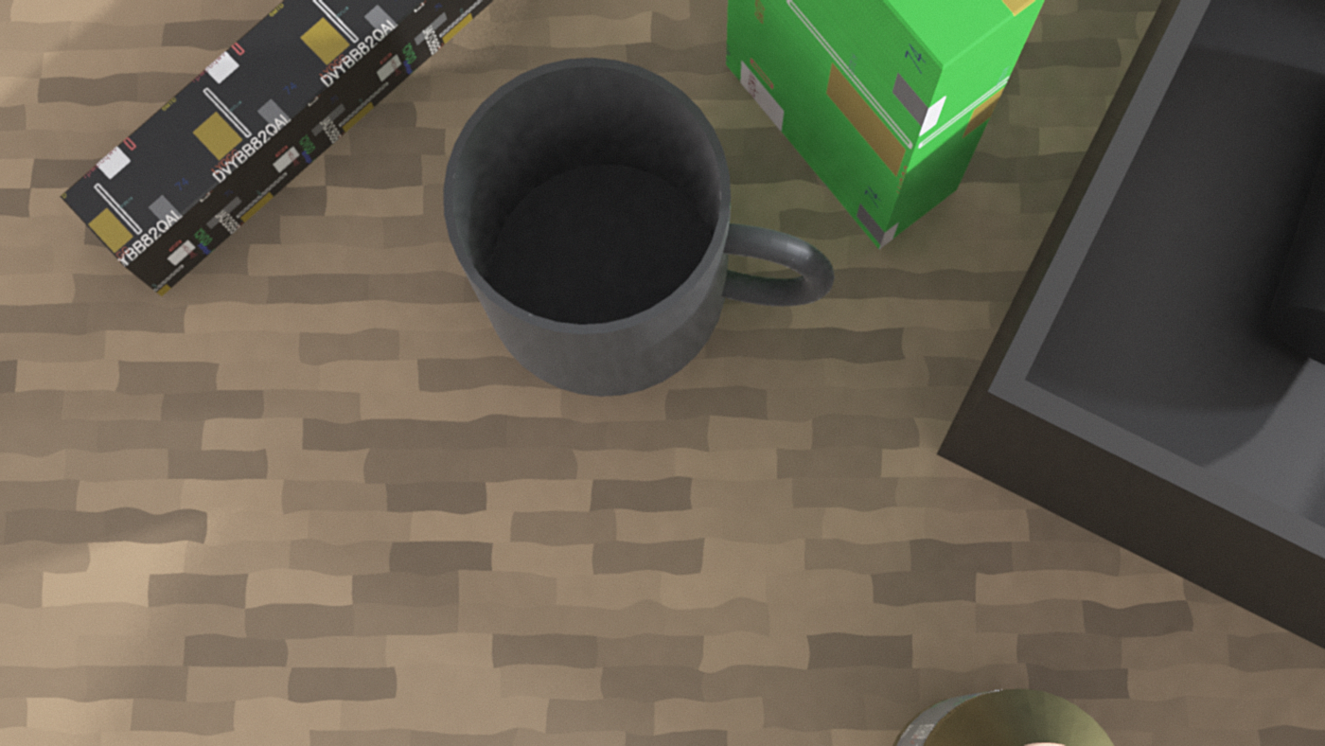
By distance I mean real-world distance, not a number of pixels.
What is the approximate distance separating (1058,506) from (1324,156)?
15.1 cm

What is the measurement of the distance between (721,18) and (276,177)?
17.7cm

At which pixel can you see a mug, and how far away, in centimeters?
(606, 226), 65.5 centimeters

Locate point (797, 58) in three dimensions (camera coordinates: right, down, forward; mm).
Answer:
(44, -104, 585)

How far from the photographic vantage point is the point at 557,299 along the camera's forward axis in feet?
2.134

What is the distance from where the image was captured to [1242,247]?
2.129 feet

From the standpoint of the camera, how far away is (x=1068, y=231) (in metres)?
0.531

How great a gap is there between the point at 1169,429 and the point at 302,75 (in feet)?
1.092

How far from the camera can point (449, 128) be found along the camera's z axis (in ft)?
2.194

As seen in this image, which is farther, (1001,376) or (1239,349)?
(1239,349)

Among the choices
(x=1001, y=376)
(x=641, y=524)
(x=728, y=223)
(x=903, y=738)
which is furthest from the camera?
(x=641, y=524)

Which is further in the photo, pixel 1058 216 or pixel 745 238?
pixel 1058 216

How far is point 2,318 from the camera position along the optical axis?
65.8 centimetres

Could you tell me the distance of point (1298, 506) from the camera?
63.0cm

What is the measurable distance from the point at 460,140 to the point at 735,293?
0.119 meters

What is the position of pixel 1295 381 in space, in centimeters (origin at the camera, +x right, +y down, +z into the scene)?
(22.7, 0.3, 63.9)

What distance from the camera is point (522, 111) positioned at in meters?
0.584

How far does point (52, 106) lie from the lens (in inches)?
26.55
